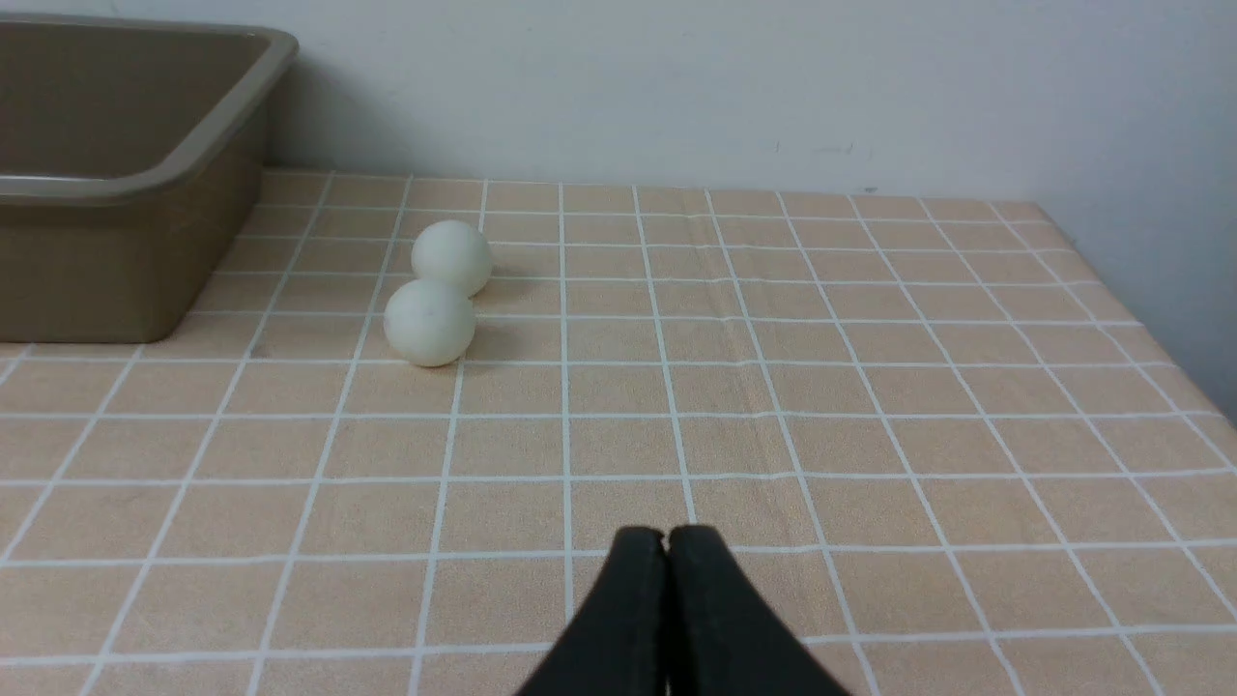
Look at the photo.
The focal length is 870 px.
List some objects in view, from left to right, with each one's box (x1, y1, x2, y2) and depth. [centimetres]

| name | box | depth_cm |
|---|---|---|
| brown plastic bin | [0, 14, 298, 342] | 52.6 |
| white ball | [384, 279, 475, 366] | 38.0 |
| white ball | [412, 220, 493, 297] | 42.6 |

